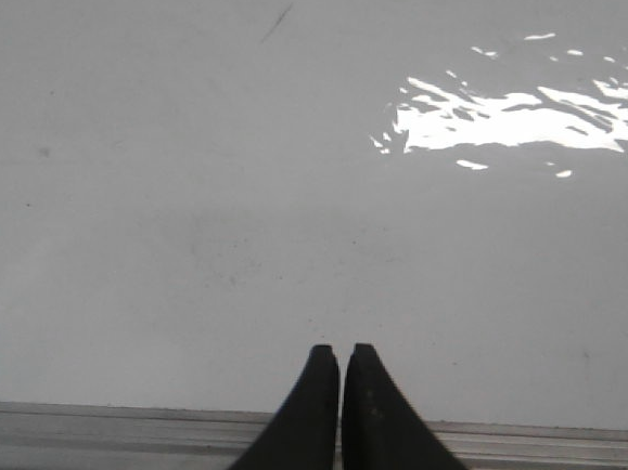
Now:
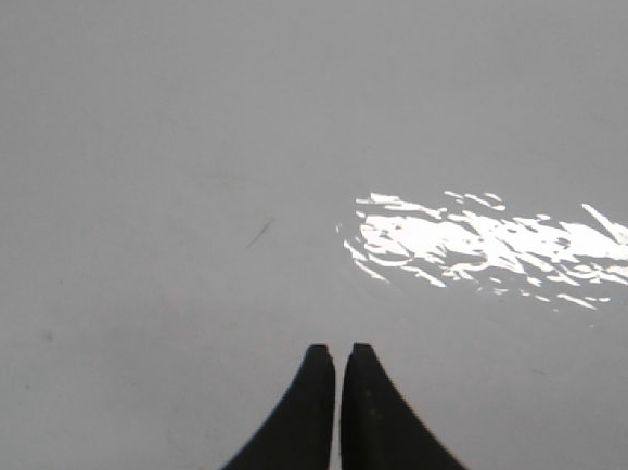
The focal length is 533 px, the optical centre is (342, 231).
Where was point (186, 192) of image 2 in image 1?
out of view
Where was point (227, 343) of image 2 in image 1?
[247, 146]
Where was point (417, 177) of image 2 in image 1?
out of view
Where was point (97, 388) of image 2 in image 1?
[105, 201]
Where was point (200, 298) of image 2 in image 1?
[211, 96]
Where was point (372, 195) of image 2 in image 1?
out of view
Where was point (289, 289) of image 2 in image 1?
[315, 80]
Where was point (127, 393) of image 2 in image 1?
[140, 205]
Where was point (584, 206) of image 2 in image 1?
out of view
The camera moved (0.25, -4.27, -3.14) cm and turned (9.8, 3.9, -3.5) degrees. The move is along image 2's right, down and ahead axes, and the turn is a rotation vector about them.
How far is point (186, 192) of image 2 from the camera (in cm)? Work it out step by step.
In image 1: out of view, so can't triangulate
Depth by eye ≈ 22.3 cm
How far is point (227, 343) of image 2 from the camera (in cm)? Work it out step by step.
In image 1: (247, 146)
Lens distortion: small
With the camera's turn undone = (247, 146) rotated by (-9.8, -3.9, 3.5) degrees = (213, 231)
Parallax in y = 231 − 343 = -112 px
Pixels from centre = 231 − 231 = 0 px
Depth = (focal length × move down − pixels from centre × move ahead) ÷ parallax = (533 × (-4.27) − 0 × (-3.14)) ÷ (-112) = (-2275.91 − 0) ÷ (-112) = -2275.91 ÷ (-112) = 20.3 cm
